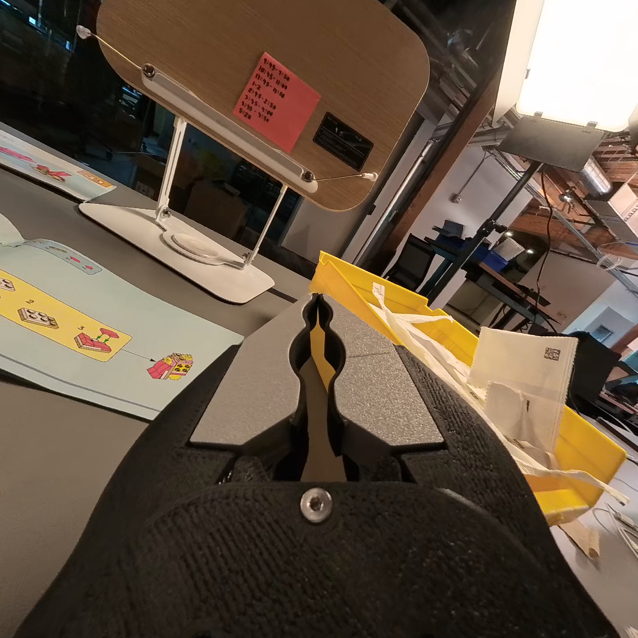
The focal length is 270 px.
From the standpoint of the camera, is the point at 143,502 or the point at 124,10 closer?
the point at 143,502

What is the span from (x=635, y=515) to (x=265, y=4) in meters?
0.87

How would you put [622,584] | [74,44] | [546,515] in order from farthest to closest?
[74,44], [622,584], [546,515]

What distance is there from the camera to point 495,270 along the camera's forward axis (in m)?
1.96

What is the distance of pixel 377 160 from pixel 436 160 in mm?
2779

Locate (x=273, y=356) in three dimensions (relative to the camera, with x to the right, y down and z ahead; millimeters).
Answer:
(-15, 13, 91)

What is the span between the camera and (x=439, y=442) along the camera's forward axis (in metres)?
0.07

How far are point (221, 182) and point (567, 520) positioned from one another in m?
3.99

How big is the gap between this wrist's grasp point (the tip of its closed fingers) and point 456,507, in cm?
11.7

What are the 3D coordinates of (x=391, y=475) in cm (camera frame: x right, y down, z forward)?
(1.6, 3.4, 5.8)

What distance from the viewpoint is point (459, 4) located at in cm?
247.4

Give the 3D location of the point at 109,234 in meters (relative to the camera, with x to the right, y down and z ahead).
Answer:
(-0.237, -0.096, 0.302)

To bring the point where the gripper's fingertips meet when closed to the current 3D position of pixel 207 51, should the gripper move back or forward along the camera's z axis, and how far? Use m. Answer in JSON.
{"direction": "forward", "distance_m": 0.146}

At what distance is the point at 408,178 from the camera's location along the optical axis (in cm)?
409.4

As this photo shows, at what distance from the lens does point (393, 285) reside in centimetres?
39.9

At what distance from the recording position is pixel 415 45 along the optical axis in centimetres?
32.9

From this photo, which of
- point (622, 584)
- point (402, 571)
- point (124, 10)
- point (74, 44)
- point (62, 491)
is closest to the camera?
point (402, 571)

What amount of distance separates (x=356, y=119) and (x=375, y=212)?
13.220 feet

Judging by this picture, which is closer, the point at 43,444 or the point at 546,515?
the point at 43,444

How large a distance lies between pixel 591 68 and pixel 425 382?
740 millimetres

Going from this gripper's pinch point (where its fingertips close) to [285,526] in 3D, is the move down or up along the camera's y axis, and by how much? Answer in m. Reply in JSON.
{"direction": "down", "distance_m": 0.050}

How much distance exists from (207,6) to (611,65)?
632 mm

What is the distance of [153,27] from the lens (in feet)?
0.94

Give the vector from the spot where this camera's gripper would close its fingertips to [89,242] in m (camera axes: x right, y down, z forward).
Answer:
(-0.229, -0.063, 0.115)

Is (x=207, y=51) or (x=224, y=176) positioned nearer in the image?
(x=207, y=51)

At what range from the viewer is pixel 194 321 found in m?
0.25

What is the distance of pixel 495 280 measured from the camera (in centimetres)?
200.5
